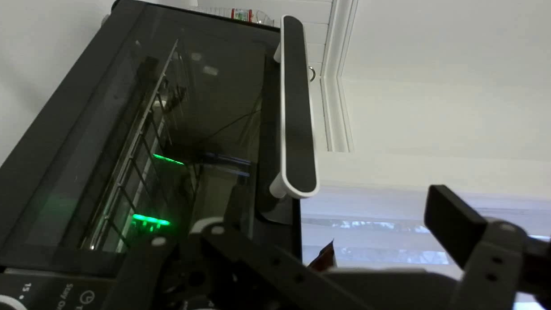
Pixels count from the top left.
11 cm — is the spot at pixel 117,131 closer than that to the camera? No
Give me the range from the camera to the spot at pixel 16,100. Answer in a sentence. It's 23.7 cm away.
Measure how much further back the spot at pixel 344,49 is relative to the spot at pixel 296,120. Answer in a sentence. I'd say 115.9 cm.
